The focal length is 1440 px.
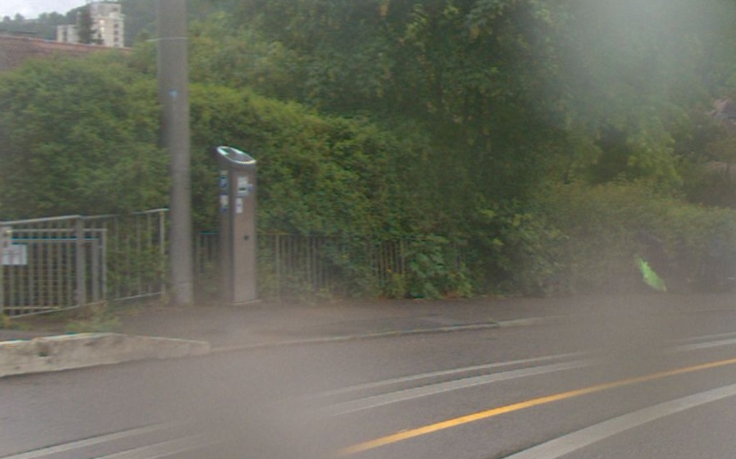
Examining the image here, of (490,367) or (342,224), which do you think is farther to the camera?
(342,224)

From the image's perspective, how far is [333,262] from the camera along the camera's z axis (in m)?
19.4

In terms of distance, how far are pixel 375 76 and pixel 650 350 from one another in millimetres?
7588

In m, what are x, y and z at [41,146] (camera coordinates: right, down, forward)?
(-3.50, -0.86, 15.99)

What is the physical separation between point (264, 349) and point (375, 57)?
833cm

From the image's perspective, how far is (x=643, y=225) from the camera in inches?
1090

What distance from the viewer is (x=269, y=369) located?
12.3 meters

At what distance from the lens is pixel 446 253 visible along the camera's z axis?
861 inches

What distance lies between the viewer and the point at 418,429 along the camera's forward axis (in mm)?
9429

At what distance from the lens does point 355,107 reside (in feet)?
71.9

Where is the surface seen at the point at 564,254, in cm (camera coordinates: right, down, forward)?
(343, 43, 2497)

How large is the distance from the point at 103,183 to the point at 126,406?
19.8ft

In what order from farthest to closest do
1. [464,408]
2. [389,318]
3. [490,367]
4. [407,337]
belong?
[389,318], [407,337], [490,367], [464,408]

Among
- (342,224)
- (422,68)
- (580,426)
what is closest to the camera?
(580,426)

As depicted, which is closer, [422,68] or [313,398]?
[313,398]

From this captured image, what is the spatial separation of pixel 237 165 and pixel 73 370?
5411mm

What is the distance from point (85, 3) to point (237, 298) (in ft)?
161

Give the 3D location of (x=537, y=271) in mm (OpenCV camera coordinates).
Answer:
(2812, 675, 23786)

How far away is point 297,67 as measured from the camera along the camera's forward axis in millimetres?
21893

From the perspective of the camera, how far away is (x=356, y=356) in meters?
13.6

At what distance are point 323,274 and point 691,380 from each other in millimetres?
7826

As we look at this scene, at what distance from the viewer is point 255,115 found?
18.1 meters

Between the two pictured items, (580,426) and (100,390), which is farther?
(100,390)
